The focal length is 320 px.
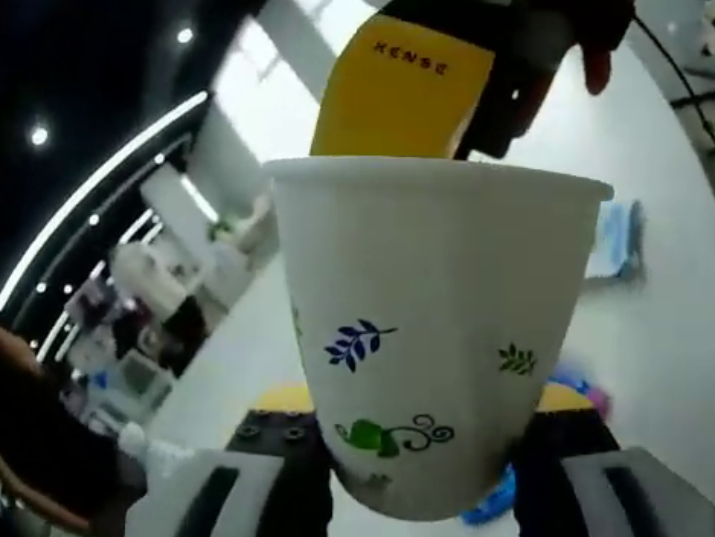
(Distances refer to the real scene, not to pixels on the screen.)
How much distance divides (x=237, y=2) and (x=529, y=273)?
3.995 meters

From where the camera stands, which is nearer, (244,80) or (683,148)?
(683,148)

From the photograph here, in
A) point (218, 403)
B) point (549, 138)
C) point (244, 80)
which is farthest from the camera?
point (244, 80)

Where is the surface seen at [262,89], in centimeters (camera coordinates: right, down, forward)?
(-123.4, -209.5, 337.5)

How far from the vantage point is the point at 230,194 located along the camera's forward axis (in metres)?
5.702

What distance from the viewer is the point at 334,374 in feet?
0.221

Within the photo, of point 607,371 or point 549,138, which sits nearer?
point 607,371

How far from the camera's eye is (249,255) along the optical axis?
327.6cm

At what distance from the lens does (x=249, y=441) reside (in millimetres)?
76

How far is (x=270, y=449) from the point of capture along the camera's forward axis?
0.245ft

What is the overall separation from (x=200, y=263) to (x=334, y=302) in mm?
5724

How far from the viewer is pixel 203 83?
12.264 ft

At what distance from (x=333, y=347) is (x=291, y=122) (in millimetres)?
3963

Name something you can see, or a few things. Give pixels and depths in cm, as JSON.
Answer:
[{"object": "white paper cup", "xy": [430, 331], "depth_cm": 5.5}, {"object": "white desk", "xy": [666, 391], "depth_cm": 12.5}]

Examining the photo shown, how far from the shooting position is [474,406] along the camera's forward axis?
6.1 cm

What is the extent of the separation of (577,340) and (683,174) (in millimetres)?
241

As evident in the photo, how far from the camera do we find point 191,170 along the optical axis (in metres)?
5.680

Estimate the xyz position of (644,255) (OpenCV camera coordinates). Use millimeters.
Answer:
(250, -7, 203)
